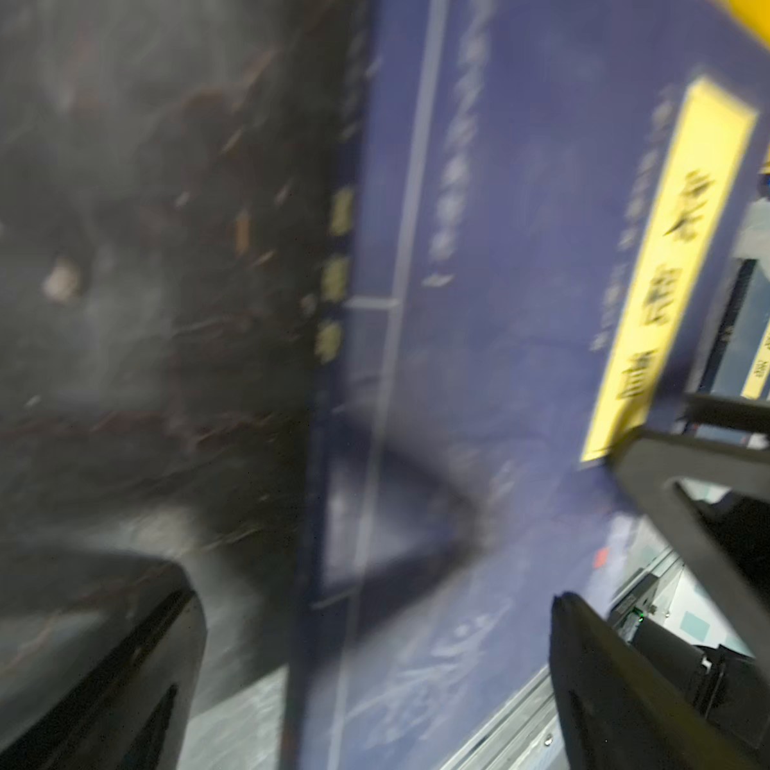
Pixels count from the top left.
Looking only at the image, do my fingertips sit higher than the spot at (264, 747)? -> yes
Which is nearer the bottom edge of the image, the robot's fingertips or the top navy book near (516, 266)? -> the robot's fingertips
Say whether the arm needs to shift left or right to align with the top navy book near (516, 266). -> right
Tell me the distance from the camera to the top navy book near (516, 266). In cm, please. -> around 8.1 cm
